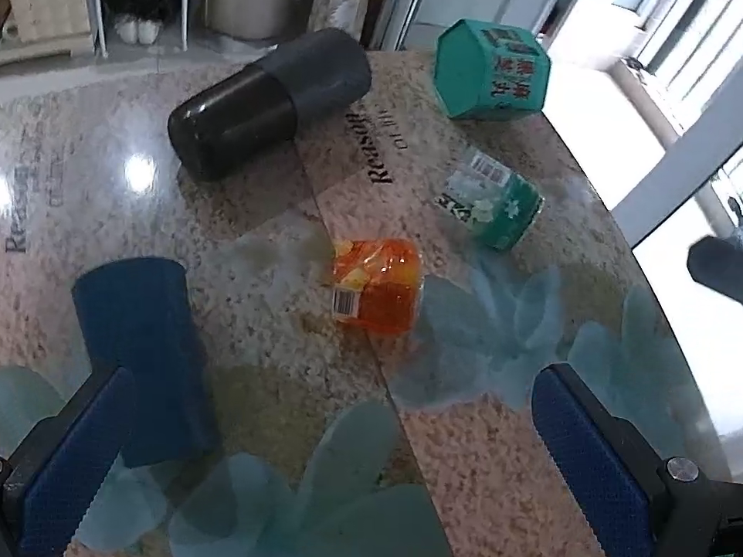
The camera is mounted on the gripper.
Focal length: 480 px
Q1. Should a centred tool travel towards or away from the right side of the frame to grab the dark blue cup? Answer in JSON.
A1. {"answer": "away from"}

Q2. If you cut the photo in half but wanted to keep the green bottle seen at [495, 202], which half would you throw away, right or left? Answer in JSON.
A2. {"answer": "left"}

Q3. Suppose you list the objects from nearest to farthest relative to the camera. Is the dark blue cup listed later than the green bottle seen at [495, 202]? Answer in JSON.
A3. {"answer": "no"}

Q4. Suppose this picture is shown in an ordinary, unmirrored preview. Does the orange jar appear on the right or left side of the green bottle seen at [495, 202]? Answer in JSON.
A4. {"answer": "left"}

